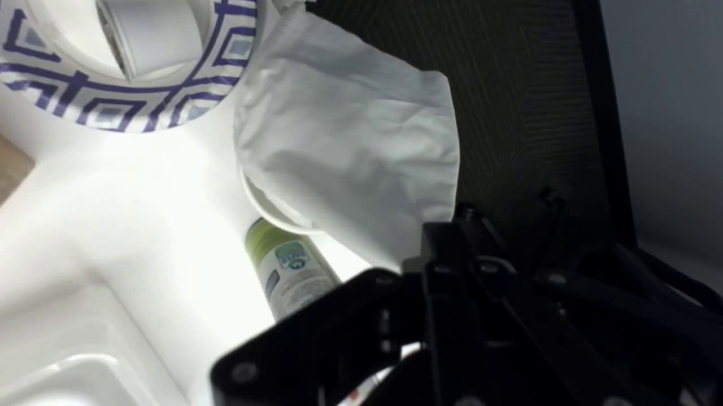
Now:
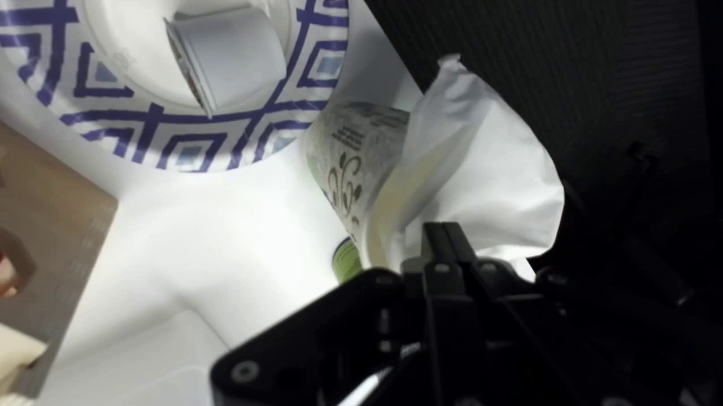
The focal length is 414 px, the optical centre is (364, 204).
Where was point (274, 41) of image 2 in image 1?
[192, 24]
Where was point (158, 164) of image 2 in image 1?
[78, 120]
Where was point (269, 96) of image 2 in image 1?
[188, 74]
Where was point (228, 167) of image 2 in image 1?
[145, 129]
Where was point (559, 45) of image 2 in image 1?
[475, 98]
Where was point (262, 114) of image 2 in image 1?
[180, 88]
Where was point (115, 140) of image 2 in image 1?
[38, 92]
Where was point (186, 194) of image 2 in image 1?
[105, 162]
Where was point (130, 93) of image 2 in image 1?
[57, 59]
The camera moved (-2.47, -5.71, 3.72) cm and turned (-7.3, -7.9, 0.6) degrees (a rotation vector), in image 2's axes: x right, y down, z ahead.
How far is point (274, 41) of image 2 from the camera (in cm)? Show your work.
Same point in image 1: (192, 24)
Lens distortion: small
Without the rotation = (192, 24) rotated by (7.3, 7.9, -0.6) degrees = (245, -31)
Shift in y = -31 - 41 = -72 px
Pixels from centre = -31 - 204 = -235 px
Depth = (focal length * move down - pixels from centre * move ahead) / shift = (414 * (-5.71) - (-235) * 3.72) / (-72) = (-2363.94 - (-874.2)) / (-72) = -1489.74 / (-72) = 20.7 cm
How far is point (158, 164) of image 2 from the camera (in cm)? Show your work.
Same point in image 1: (78, 120)
Lens distortion: small
Without the rotation = (78, 120) rotated by (7.3, 7.9, -0.6) degrees = (147, 75)
Shift in y = 75 - 164 = -89 px
Pixels from centre = 75 - 204 = -129 px
Depth = (focal length * move down - pixels from centre * move ahead) / shift = (414 * (-5.71) - (-129) * 3.72) / (-89) = (-2363.94 - (-479.88)) / (-89) = -1884.06 / (-89) = 21.2 cm
